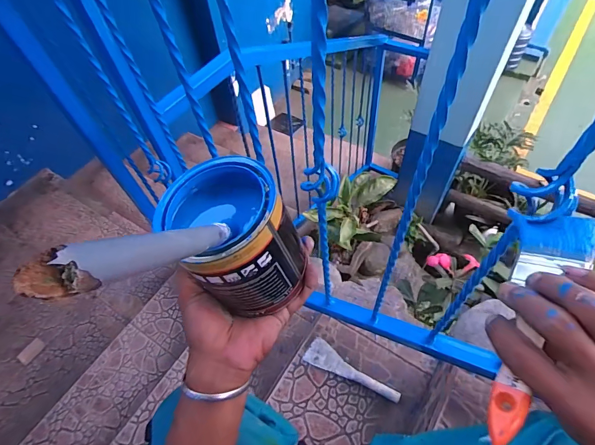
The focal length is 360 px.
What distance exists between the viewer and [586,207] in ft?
6.807

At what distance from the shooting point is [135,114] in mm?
743

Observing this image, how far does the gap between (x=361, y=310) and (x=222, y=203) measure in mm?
545

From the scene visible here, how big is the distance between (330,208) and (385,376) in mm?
968

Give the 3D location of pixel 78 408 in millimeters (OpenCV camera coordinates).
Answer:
(-743, 633, 1216)

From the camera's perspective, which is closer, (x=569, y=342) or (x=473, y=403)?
(x=569, y=342)

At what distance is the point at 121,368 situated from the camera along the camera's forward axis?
4.175 feet

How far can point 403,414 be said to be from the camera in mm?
821

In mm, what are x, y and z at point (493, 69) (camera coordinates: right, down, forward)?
(915, -713, 1674)

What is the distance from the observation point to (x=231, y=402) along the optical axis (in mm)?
328

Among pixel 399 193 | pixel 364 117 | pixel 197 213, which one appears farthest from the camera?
pixel 399 193

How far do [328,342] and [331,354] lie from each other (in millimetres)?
32

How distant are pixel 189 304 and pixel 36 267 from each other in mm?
238

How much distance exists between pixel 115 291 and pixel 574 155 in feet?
5.532

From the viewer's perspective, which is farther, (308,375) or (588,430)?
(308,375)

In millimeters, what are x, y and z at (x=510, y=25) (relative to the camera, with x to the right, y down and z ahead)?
(903, -836, 1522)

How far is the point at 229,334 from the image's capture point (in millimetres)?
342

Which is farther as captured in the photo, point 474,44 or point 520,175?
point 520,175

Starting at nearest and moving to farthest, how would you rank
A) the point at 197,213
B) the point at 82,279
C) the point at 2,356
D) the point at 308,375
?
the point at 82,279
the point at 197,213
the point at 308,375
the point at 2,356

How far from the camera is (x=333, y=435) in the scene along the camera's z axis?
0.814 metres

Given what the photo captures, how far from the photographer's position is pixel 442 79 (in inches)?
73.34

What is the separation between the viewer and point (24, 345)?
1.548m

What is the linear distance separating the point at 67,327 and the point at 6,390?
1.035 feet
